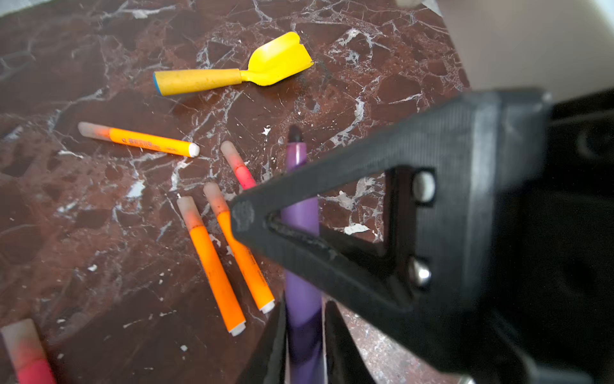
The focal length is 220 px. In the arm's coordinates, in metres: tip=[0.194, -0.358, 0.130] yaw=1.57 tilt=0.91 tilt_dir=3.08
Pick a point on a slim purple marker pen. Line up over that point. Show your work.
Slim purple marker pen: pixel (303, 296)
Where the gripper would land: (304, 315)
Error right in the picture ≈ -0.002 m
Error up in the picture ≈ 0.007 m
Picture right, in the arm's axes = (cos(yaw), sin(yaw)) = (cos(1.57), sin(1.57)) = (0.001, 1.000)
Picture up, in the arm's axes = (-sin(yaw), cos(yaw)) = (-1.000, 0.001)
Move = error right × picture right + error up × picture up = -0.002 × (0.001, 1.000) + 0.007 × (-1.000, 0.001) = (-0.007, -0.002) m
Target = tip + move = (0.194, -0.358) + (-0.007, -0.002) = (0.187, -0.360) m
Distance to move = √((-0.007)² + (-0.002)²) = 0.007 m
Lined up before the move (within 0.02 m)? 0.007 < 0.02, so yes
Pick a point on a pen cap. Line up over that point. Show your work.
Pen cap: pixel (212, 191)
Where the gripper would land: (304, 315)
Error right in the picture ≈ -0.089 m
Error up in the picture ≈ 0.105 m
Picture right, in the arm's axes = (cos(yaw), sin(yaw)) = (cos(1.57), sin(1.57)) = (0.001, 1.000)
Picture up, in the arm's axes = (-sin(yaw), cos(yaw)) = (-1.000, 0.001)
Move = error right × picture right + error up × picture up = -0.089 × (0.001, 1.000) + 0.105 × (-1.000, 0.001) = (-0.105, -0.089) m
Target = tip + move = (0.194, -0.358) + (-0.105, -0.089) = (0.089, -0.447) m
Distance to move = √((-0.105)² + (-0.089)²) = 0.138 m
Lined up before the move (within 0.02 m)? 0.138 ≥ 0.02, so no
